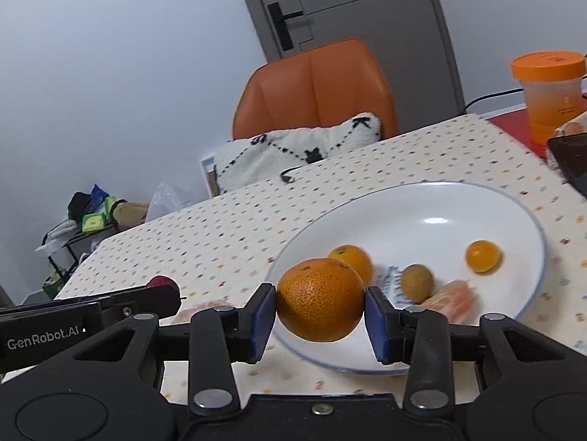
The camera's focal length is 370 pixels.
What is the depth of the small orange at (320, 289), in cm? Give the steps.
Actual span ≈ 3.1 cm
Edges: (320, 259), (320, 341)
Apparent span = 341 − 259 = 82 px
Distance from the camera = focal length × actual span / apparent span = 370 × 3.1 / 82 = 14.0 cm
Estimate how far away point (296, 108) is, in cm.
101.8
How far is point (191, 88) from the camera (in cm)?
167.0
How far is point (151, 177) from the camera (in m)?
1.84
